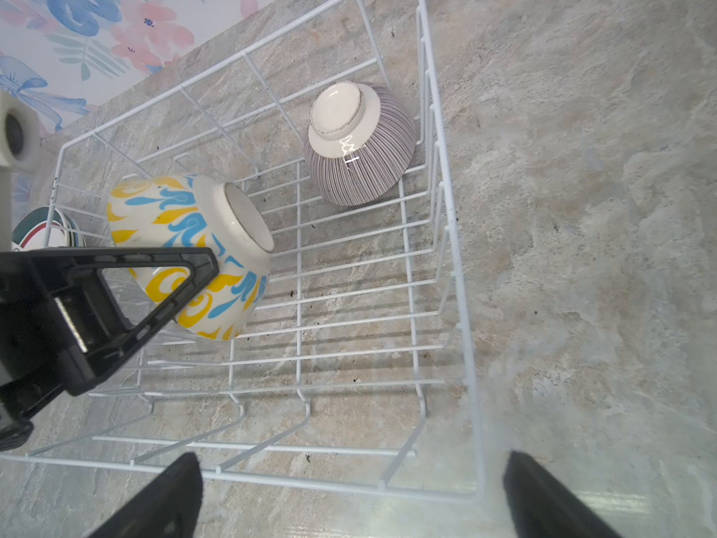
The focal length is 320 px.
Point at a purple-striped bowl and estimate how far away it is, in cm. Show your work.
Location: (362, 148)
Opposite edges: (307, 137), (413, 153)
Apparent size = sqrt((413 - 307)^2 + (153 - 137)^2) = 107 px
Physical size: about 9.6 cm
Distance from the camera = focal length * physical size / apparent size = 320 * 9.6 / 107 = 28.7 cm
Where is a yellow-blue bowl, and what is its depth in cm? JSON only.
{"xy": [196, 237], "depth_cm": 18.8}
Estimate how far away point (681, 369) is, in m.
0.212
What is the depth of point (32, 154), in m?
0.168
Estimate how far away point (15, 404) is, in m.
0.132
